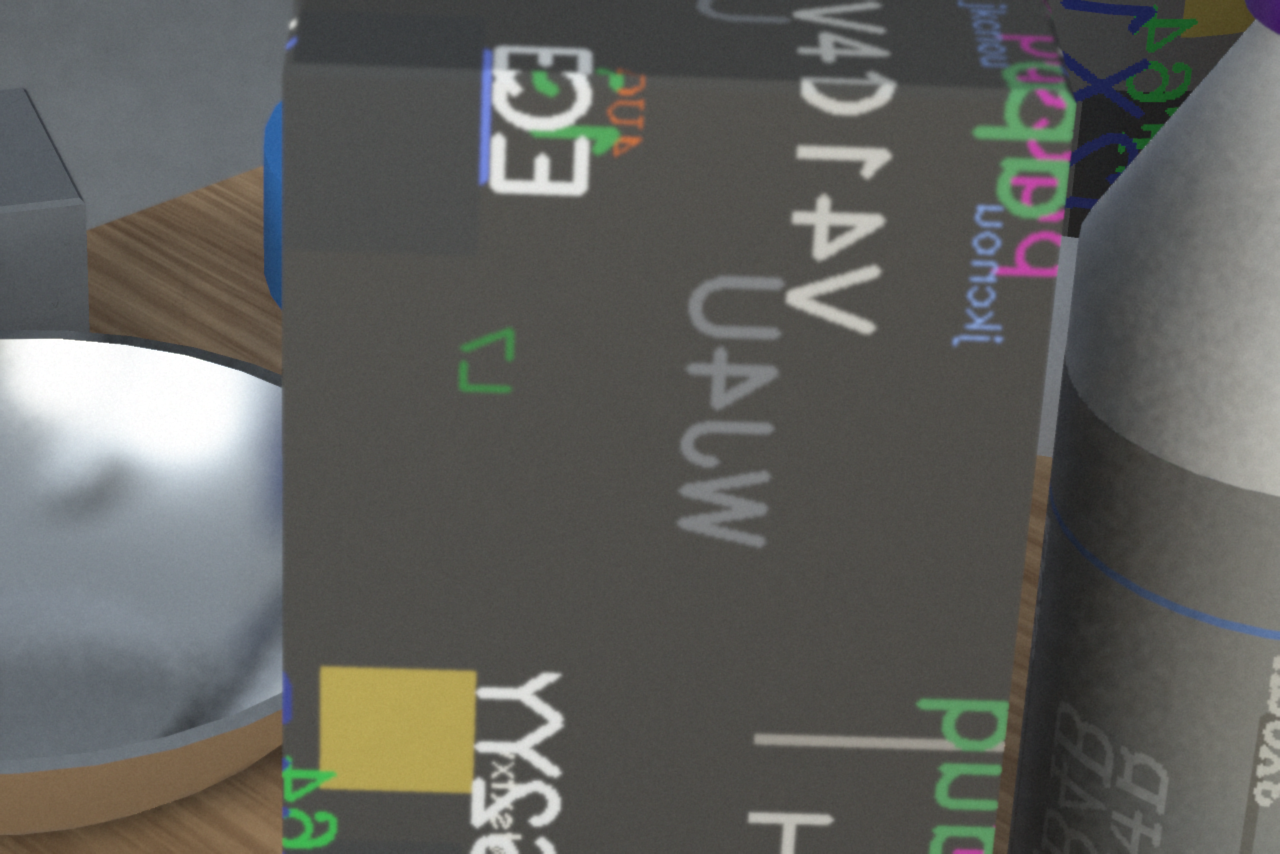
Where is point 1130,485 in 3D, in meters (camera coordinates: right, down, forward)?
(0.057, 0.007, 0.447)

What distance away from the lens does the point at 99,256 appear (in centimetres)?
66.9

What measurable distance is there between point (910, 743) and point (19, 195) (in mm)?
268

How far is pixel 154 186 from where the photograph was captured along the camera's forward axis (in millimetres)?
2743

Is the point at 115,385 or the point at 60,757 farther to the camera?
the point at 115,385

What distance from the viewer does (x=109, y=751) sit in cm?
48.5

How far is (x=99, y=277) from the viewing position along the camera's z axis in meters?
0.66

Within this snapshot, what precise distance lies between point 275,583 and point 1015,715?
11.0 centimetres

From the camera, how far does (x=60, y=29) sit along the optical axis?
2.98m

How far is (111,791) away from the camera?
1.608 ft

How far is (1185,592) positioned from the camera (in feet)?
1.47

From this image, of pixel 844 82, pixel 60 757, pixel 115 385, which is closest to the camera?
pixel 844 82

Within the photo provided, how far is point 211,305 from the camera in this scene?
0.66m

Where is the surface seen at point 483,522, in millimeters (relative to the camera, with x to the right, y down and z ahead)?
(-14, 9, 348)

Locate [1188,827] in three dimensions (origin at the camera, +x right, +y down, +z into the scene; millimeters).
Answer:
(66, 48, 460)

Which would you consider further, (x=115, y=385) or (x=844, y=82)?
(x=115, y=385)

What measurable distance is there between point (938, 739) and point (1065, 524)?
0.348 ft

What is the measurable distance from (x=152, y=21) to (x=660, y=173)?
270.9 centimetres

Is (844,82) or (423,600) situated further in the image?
(423,600)

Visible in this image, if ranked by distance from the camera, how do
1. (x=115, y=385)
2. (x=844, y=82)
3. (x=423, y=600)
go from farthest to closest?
(x=115, y=385) > (x=423, y=600) > (x=844, y=82)

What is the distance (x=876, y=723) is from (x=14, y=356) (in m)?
0.25

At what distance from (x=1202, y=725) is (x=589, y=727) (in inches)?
4.65

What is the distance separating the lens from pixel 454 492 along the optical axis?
1.136 ft
